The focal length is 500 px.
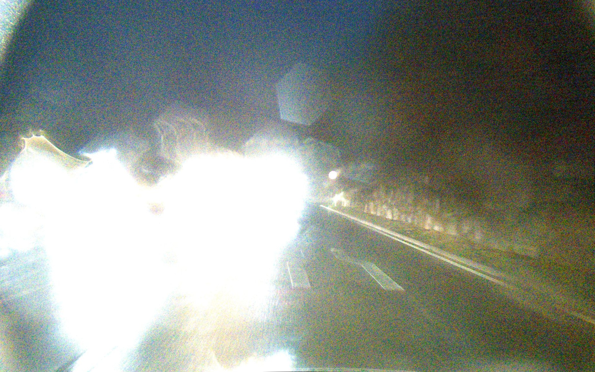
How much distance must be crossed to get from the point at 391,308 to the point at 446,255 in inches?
221

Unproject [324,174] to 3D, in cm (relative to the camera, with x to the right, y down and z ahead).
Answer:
(182, -62, 4050)

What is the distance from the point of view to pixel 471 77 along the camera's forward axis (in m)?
26.3

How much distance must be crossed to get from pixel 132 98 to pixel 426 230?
35969 millimetres

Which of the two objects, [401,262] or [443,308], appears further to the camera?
[401,262]

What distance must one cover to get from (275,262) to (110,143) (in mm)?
65423

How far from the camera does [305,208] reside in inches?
1589

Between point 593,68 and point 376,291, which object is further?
point 593,68

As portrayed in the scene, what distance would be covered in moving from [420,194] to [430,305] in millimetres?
11830

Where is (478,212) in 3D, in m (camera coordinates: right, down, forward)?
(4.59, 0.73, 13.09)

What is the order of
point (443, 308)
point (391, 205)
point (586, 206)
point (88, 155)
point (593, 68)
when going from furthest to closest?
point (88, 155), point (391, 205), point (593, 68), point (586, 206), point (443, 308)

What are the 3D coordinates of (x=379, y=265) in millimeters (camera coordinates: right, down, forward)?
(1555, 1593, 10121)

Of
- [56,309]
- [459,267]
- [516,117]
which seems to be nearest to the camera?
[56,309]

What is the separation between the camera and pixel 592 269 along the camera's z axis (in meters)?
7.97

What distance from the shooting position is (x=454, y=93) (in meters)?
25.8

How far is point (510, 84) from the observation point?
18023 millimetres

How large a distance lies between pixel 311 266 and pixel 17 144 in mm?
48254

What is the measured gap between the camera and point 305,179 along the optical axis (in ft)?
133

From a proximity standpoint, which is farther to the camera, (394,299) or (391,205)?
(391,205)

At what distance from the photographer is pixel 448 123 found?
1139 inches

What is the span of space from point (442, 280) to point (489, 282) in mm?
777

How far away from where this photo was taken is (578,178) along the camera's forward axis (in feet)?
29.8

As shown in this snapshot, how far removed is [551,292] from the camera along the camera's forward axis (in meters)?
7.42
